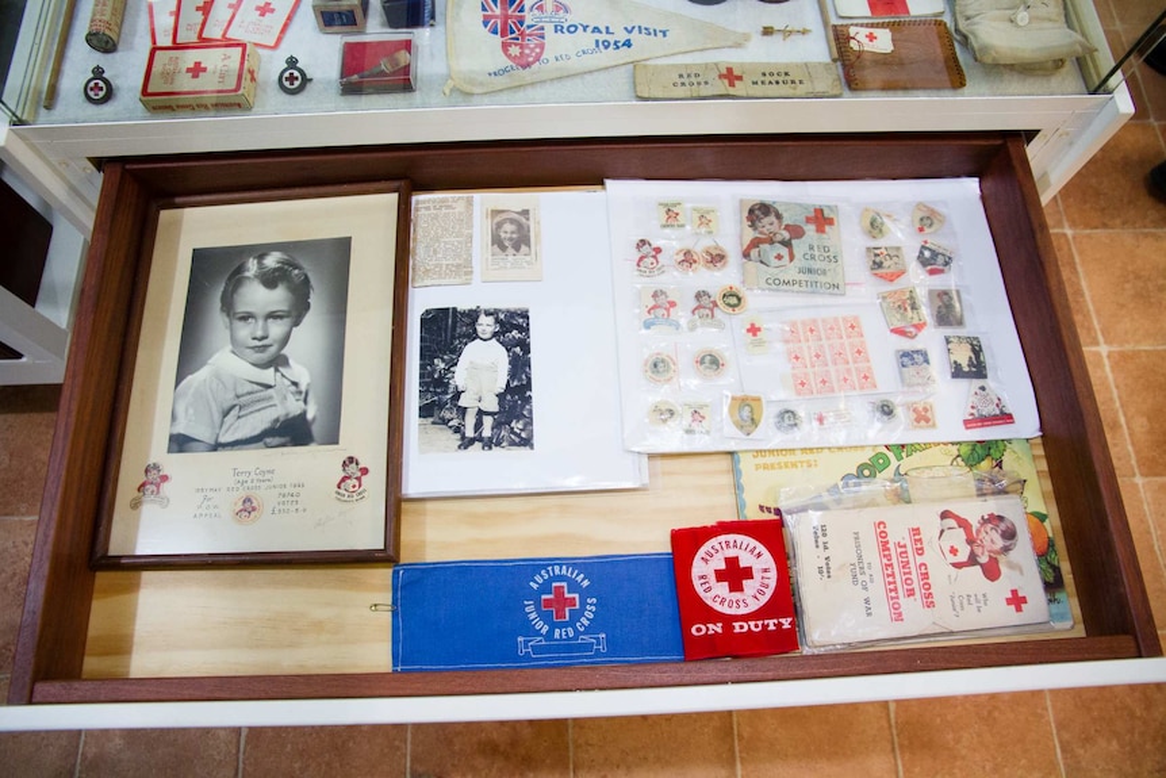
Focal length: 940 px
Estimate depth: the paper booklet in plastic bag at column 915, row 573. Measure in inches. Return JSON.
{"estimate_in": 28.0}

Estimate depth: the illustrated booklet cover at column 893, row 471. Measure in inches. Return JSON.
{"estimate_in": 29.5}

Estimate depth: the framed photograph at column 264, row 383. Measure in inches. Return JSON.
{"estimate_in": 29.3}

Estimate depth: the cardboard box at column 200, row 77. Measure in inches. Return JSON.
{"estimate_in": 28.5}

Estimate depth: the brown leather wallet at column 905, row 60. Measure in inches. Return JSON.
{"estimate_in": 29.6}

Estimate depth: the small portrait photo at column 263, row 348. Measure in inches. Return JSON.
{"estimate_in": 29.8}

